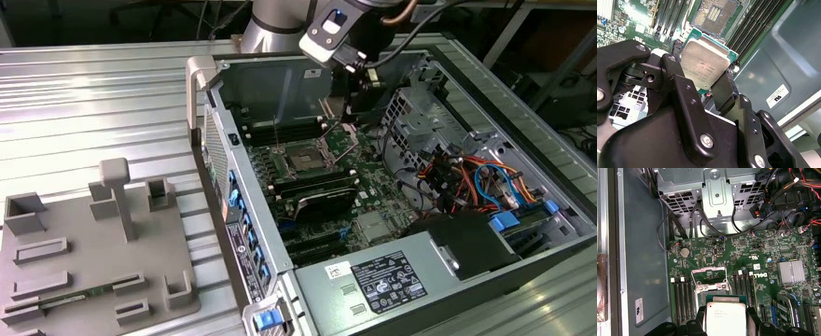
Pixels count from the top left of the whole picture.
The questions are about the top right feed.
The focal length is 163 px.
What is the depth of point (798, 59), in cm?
18.8
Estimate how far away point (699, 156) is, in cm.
6.2
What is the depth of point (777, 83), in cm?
20.5
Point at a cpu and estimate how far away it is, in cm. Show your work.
Pixel: (705, 65)
Edges: (682, 48), (722, 74)
Span in the image = sqrt((722 - 682)**2 + (74 - 48)**2) = 48 px
Actual span ~ 4.4 cm
Distance from the camera = focal length * actual span / span in the image = 163 * 4.4 / 48 = 14.9 cm
